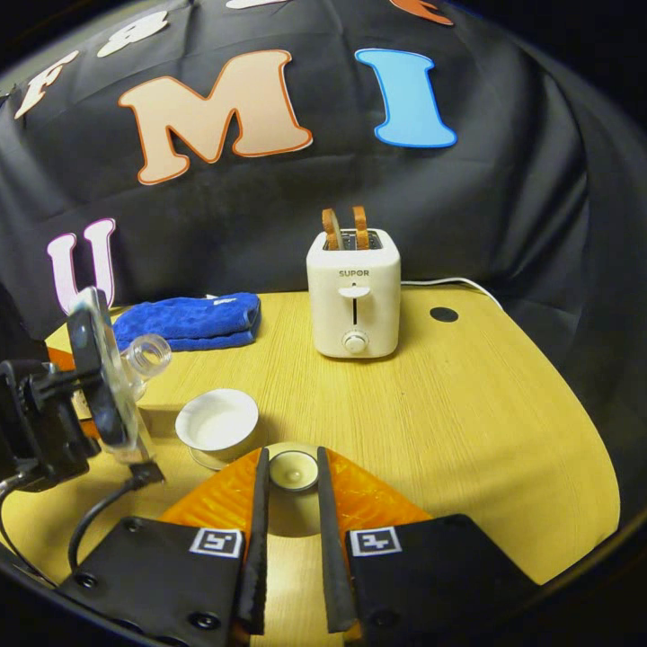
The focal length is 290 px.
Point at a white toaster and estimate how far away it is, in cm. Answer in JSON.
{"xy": [354, 275], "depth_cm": 33.5}
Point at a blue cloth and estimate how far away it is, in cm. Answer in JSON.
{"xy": [203, 324], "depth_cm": 49.5}
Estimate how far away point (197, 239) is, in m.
0.62
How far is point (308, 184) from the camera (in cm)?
50.9
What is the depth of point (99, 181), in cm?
50.6
